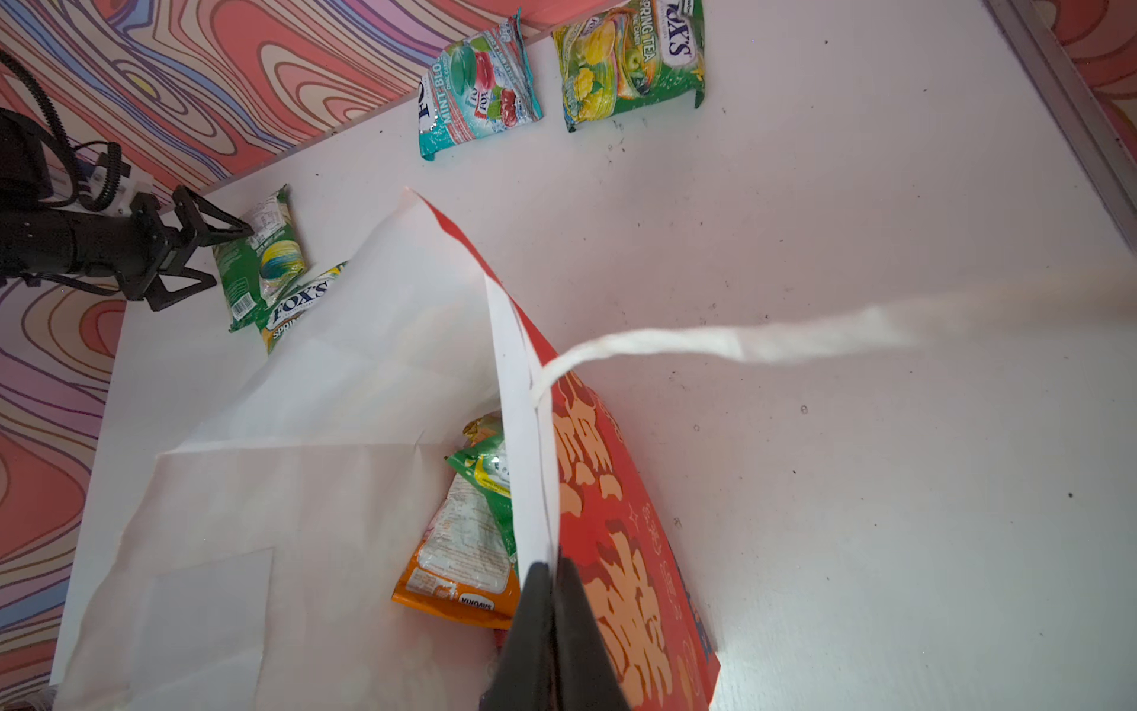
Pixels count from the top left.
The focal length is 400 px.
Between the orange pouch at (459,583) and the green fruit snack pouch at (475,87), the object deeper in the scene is the green fruit snack pouch.
